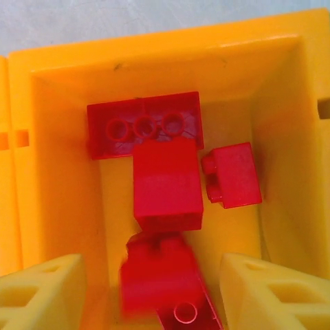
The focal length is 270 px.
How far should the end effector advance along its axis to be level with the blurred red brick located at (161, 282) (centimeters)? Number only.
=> 2.5
